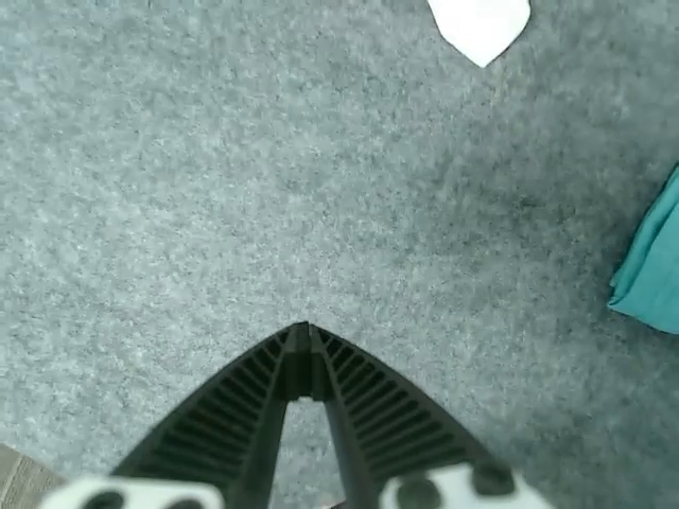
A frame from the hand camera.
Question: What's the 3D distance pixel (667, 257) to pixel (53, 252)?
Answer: Straight line: 299 mm.

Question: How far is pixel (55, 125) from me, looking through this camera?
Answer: 240 mm, roughly.

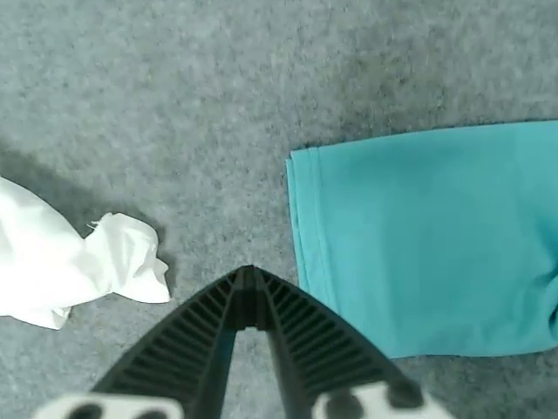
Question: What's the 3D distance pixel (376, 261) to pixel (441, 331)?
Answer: Straight line: 61 mm.

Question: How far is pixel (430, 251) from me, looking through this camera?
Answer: 265 mm, roughly.

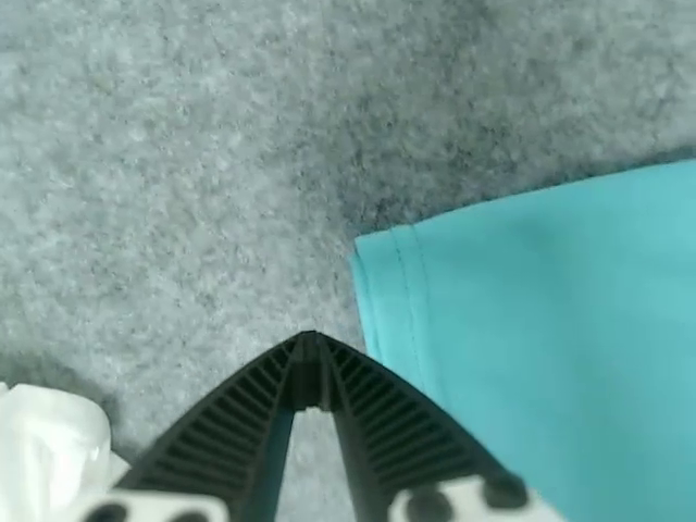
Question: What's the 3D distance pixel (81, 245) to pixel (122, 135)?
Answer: Straight line: 43 mm.

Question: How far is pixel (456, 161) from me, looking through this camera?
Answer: 165 mm, roughly.

